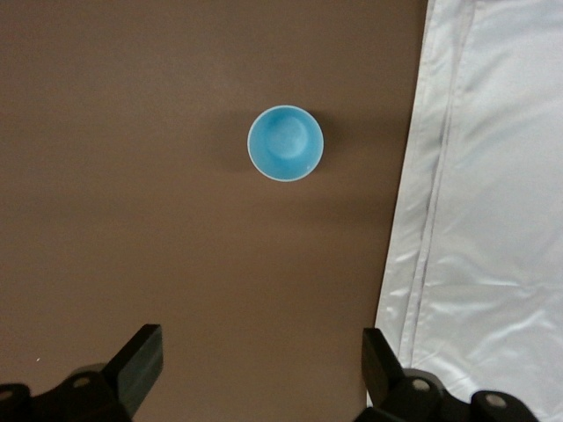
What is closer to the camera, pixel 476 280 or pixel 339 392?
pixel 476 280

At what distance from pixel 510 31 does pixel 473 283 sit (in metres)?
0.314

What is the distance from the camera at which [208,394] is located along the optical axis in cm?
53.2

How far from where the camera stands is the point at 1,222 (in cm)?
45.7

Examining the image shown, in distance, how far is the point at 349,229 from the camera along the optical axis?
17.65 inches

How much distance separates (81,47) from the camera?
39.4cm

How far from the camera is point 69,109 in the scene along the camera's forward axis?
0.413 m

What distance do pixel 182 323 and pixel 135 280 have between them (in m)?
0.091

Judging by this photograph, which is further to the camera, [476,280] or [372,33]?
[476,280]

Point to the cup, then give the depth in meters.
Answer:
(285, 142), 0.410 meters

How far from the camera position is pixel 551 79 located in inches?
15.48

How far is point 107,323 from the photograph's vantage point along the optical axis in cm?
49.8

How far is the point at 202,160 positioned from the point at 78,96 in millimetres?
166

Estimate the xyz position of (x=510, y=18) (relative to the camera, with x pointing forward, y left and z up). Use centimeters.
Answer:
(37.4, -25.0, 21.8)

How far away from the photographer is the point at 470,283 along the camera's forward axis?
46.8 cm

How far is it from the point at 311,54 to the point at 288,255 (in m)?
0.250

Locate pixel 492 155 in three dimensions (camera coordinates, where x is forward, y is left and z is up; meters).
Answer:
(0.418, -0.257, 0.074)

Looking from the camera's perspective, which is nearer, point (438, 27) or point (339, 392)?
point (438, 27)
